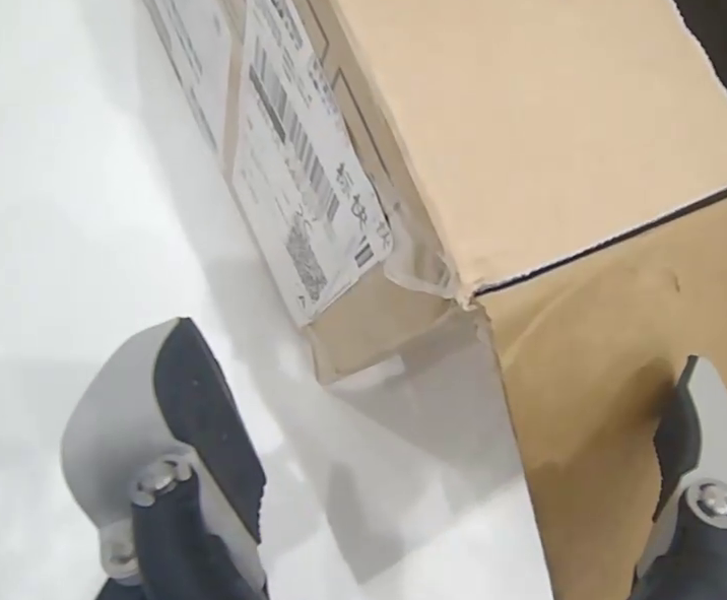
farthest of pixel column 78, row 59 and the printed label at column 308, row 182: pixel column 78, row 59
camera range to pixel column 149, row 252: 9.3 in
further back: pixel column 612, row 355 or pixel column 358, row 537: pixel column 358, row 537
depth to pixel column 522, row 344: 3.9 in
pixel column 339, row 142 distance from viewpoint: 4.8 in
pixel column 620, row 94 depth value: 4.7 in
